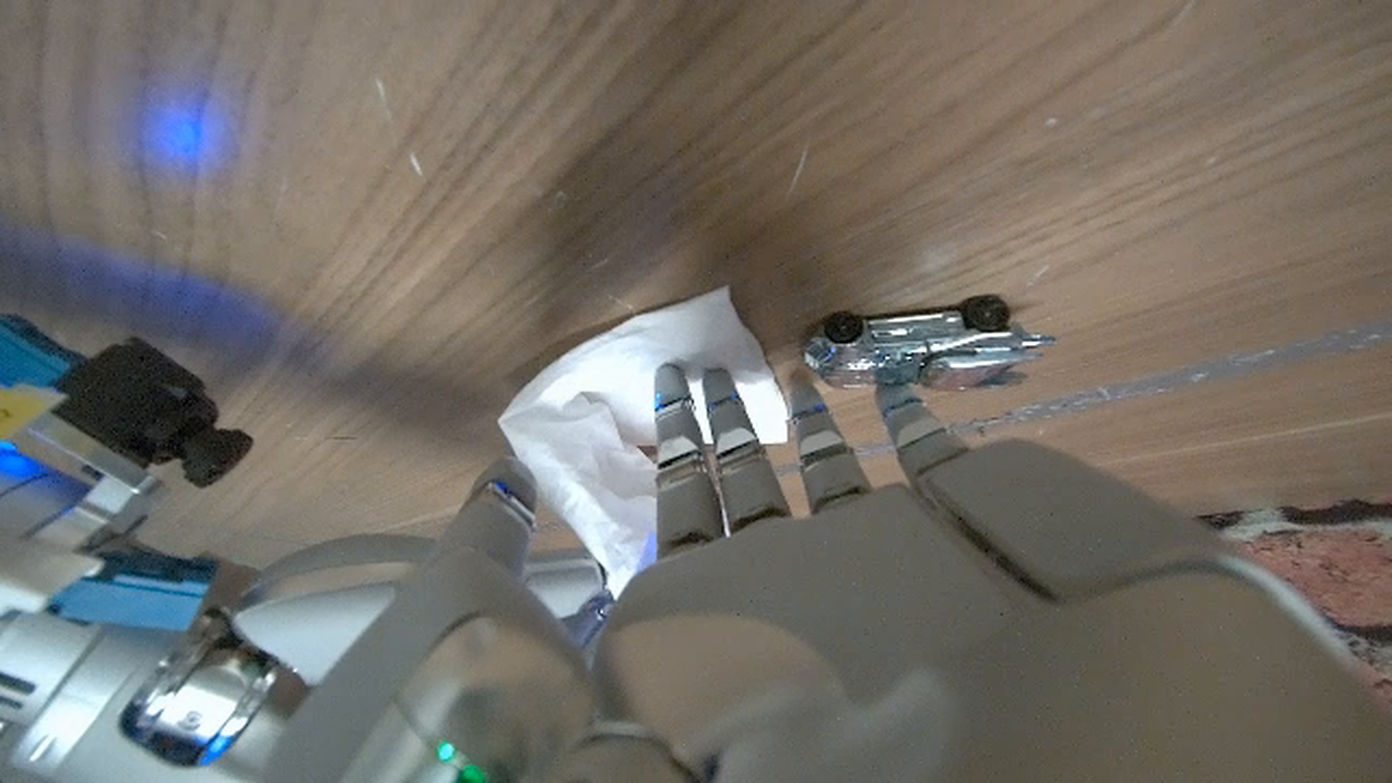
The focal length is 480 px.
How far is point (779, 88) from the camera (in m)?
0.105
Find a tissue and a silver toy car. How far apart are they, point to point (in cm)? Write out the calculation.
Tissue: at (614, 425), depth ≈ 19.9 cm
Silver toy car: at (929, 344), depth ≈ 16.6 cm
Difference across the image ≈ 11.6 cm
Depth difference = 19.9 - 16.6 = 3.3 cm
Distance = √(difference across the image² + depth difference²) = √(11.6² + 3.3²) = 12.1 cm
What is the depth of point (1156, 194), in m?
0.126
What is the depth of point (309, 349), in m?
0.196
